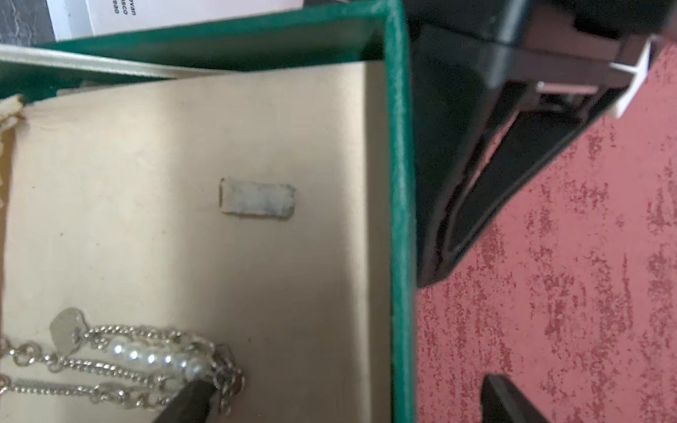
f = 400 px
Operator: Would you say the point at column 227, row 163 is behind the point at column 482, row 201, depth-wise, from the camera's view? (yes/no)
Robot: No
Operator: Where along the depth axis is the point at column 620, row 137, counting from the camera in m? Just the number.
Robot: 0.326
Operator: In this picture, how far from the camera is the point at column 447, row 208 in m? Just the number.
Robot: 0.105
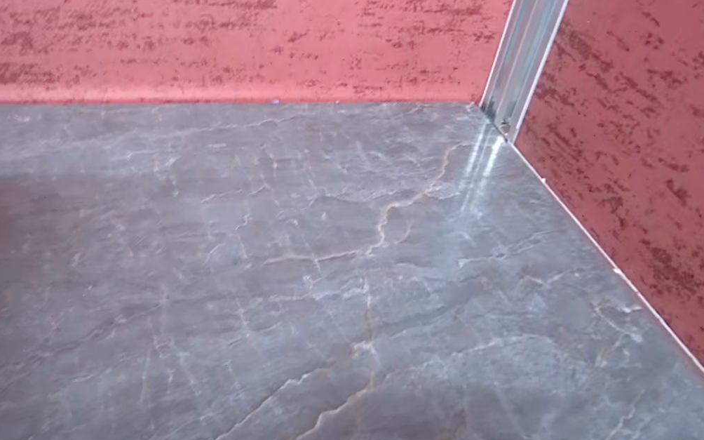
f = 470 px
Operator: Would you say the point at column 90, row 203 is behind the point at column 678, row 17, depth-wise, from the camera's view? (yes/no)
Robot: No
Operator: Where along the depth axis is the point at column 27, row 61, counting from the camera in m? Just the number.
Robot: 0.381
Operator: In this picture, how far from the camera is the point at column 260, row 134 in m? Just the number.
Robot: 0.386
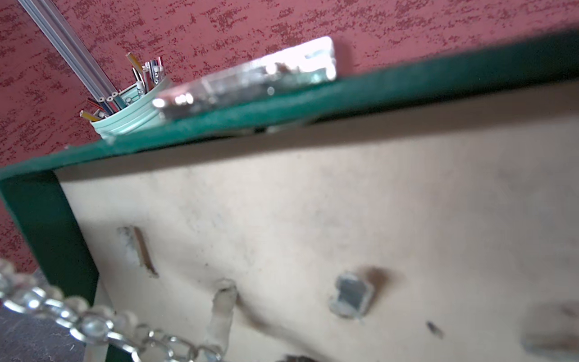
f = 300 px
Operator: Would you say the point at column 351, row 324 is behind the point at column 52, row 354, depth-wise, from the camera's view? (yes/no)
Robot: No
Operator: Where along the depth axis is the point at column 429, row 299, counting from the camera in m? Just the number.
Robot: 0.062
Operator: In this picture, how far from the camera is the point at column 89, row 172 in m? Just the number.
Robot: 0.108
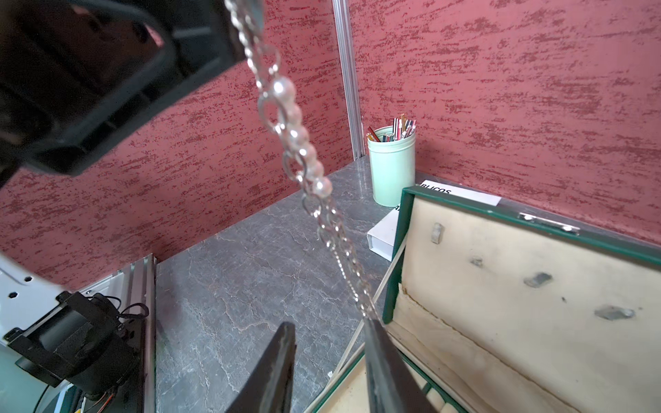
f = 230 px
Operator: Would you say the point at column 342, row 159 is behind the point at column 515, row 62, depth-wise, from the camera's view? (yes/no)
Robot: Yes
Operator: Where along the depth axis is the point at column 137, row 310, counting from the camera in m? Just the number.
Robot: 0.458
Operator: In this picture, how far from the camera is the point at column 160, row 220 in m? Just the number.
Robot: 0.603
